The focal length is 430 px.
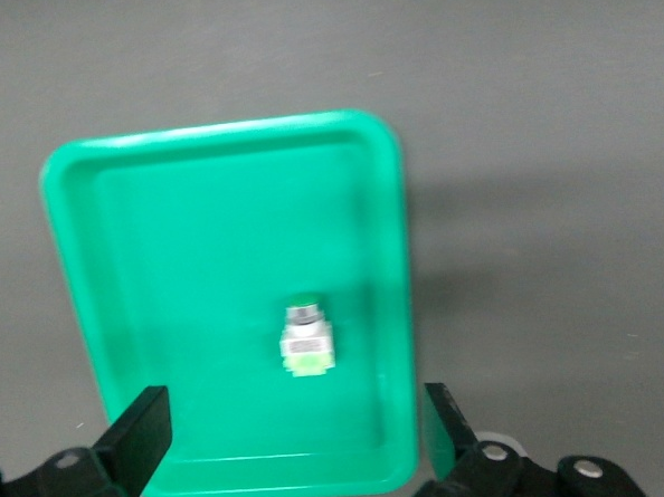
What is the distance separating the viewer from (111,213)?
1.137ft

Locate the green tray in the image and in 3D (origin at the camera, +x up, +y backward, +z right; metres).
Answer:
(188, 256), at (-0.006, -0.355, -0.119)

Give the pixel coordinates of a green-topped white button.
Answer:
(305,343)

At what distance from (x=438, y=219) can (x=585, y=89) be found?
0.138 meters

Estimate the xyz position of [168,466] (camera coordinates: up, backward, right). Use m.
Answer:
(-0.210, -0.410, -0.158)

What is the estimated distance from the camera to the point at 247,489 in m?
0.391

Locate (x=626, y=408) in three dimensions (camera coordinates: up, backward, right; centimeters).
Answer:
(-14.2, -38.6, 26.2)

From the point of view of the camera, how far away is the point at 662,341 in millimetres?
367

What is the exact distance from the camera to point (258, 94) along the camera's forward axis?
12.55 inches

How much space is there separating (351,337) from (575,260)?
0.630 ft

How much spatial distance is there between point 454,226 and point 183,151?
0.215m

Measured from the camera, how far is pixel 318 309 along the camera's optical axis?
1.141 feet

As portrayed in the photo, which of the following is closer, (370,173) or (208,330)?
(370,173)

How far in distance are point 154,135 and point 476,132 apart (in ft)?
0.769

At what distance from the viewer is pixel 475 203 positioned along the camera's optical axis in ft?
1.107

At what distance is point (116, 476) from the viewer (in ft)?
0.371

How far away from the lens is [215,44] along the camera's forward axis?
31.0cm

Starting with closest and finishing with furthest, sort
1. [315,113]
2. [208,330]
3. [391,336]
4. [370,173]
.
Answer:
1. [315,113]
2. [370,173]
3. [391,336]
4. [208,330]

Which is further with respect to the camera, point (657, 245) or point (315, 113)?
point (657, 245)
